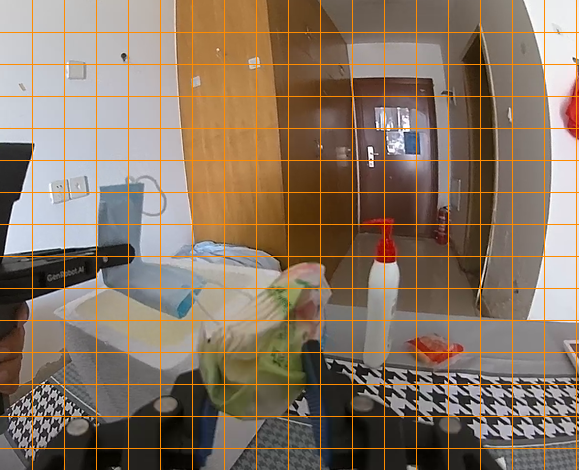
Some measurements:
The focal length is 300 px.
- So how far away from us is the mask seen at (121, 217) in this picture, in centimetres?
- Approximately 23.2 cm.
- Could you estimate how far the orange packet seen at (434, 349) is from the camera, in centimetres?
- Approximately 36.9 cm.
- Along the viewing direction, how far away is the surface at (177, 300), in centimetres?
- Approximately 21.3 cm.
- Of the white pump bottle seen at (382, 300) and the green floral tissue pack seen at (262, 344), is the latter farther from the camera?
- No.
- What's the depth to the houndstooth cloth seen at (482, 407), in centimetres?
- Approximately 26.8 cm.
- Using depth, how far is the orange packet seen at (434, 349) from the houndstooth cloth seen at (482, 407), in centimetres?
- Approximately 11.8 cm.
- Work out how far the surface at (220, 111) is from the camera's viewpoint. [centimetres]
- Approximately 146.9 cm.
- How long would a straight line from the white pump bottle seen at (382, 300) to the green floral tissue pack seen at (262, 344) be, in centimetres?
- Approximately 29.5 cm.
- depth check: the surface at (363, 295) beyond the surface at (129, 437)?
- Yes.
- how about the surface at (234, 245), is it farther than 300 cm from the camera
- No.
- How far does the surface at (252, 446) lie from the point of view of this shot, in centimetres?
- Approximately 25.7 cm.
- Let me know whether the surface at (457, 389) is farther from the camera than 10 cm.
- Yes.
